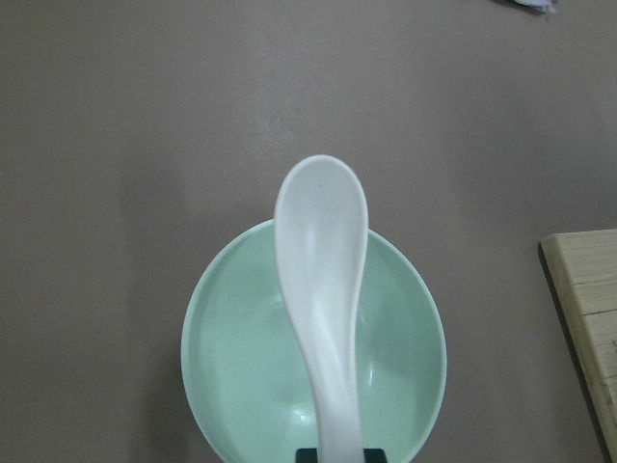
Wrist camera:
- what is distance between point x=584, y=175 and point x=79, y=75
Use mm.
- Roughly 412 millimetres
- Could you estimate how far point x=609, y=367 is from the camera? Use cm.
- Roughly 31.6 centimetres
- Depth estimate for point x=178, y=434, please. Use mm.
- Roughly 234 millimetres
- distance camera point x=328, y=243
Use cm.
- Roughly 16.1 centimetres
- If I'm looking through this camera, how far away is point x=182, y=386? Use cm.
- Roughly 24.2 centimetres
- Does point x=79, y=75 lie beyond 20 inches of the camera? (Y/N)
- N
